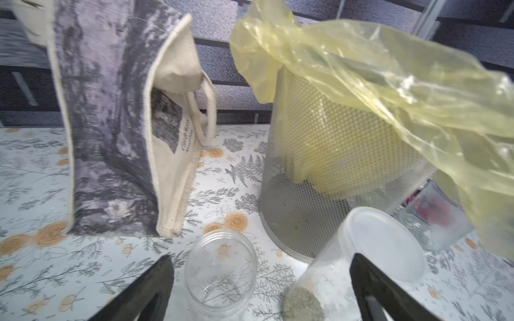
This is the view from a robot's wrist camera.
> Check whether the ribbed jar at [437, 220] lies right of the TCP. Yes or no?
Yes
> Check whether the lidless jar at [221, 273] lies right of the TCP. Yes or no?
No
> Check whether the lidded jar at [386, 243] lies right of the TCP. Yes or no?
Yes
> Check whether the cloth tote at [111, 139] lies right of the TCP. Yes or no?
No
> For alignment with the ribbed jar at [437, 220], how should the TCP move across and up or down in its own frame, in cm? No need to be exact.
29 centimeters to the right, then 13 centimeters down
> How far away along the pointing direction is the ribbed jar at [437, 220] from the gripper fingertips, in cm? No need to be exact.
16 centimeters
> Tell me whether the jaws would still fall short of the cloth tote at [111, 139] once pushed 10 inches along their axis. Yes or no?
No
